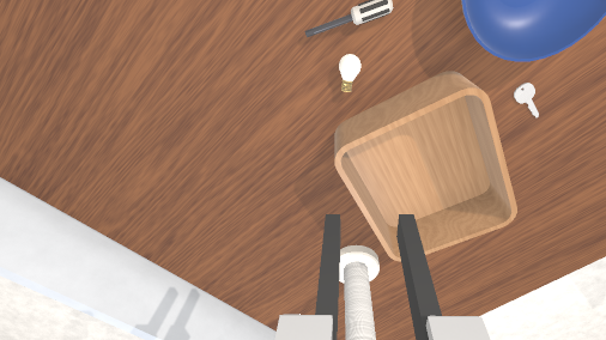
- If the end effector travels 60 centimetres straight along where it's pointed, does it stop short of the screwdriver?
- no
- How far is the key from my fingertips, in cm?
- 38.9 centimetres
- What distance separates the bin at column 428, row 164 from the camera, in cm?
- 48.8 centimetres
- What's the distance from the claw tips to the bulb, in cm?
- 27.7 centimetres
- How far does the bin sit to either side of the jaws, in cm?
- 11.3 centimetres right
- How far would the fingers have to move in a straight line to touch the spot at column 305, row 177, in cm?
- 34.8 centimetres
